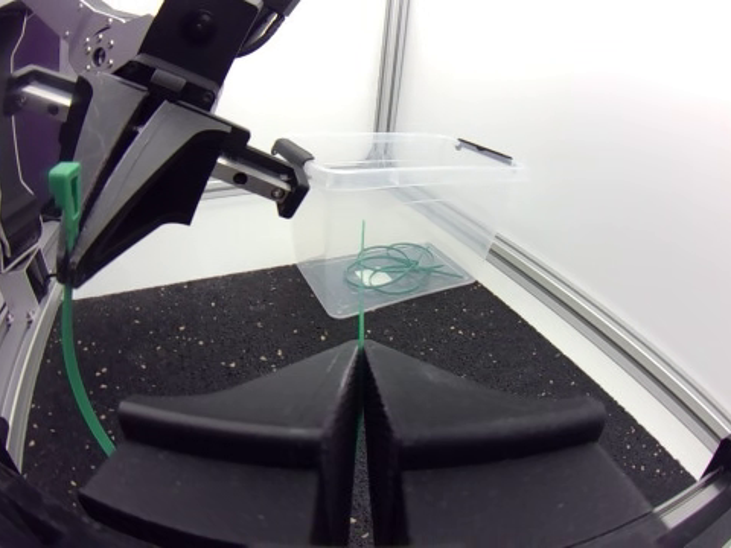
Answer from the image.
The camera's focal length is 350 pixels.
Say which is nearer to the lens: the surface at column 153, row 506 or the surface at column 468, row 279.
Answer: surface at column 153, row 506
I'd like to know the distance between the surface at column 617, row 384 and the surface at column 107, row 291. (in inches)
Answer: 27.2
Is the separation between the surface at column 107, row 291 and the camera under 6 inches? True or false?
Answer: False.
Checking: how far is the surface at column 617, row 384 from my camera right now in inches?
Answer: 13.1
